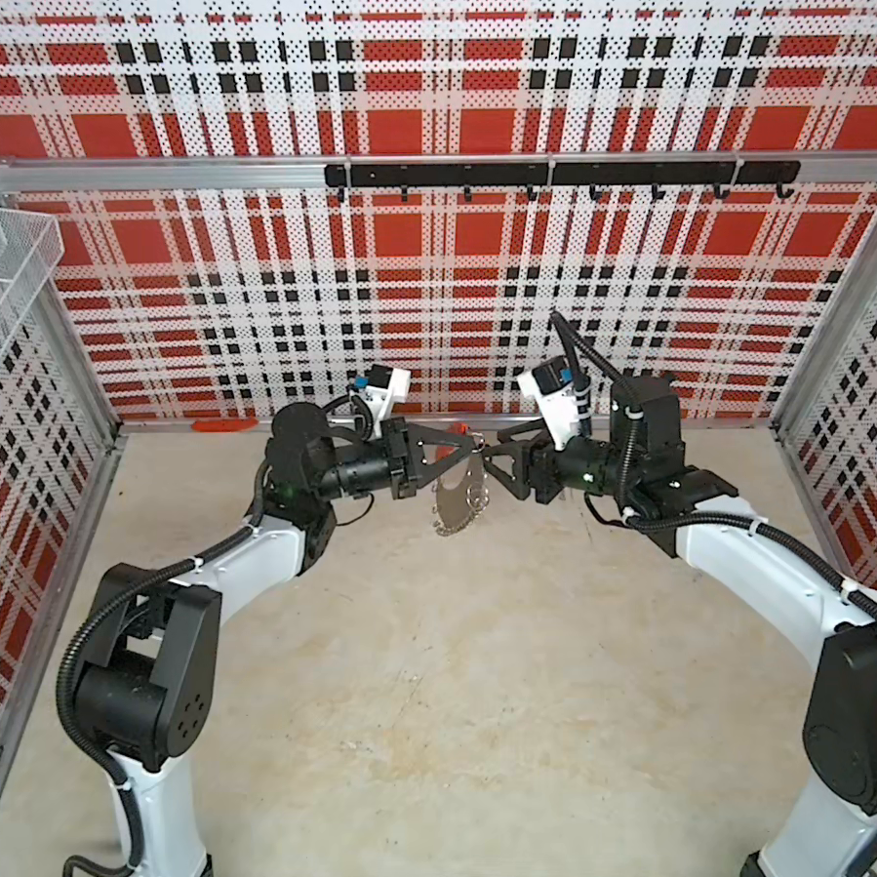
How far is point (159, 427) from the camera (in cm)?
128.7
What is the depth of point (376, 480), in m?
0.780
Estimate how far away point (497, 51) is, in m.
0.829
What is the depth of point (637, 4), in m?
0.793
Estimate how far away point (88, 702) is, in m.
0.522
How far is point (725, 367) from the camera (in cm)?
121.0
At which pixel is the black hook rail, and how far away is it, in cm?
(723, 175), 90.5 cm
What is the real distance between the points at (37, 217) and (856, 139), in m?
1.046
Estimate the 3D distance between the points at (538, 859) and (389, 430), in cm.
50.4
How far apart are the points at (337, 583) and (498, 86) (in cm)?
68.5
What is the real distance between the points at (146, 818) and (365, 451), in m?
0.403
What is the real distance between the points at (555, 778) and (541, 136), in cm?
80.2
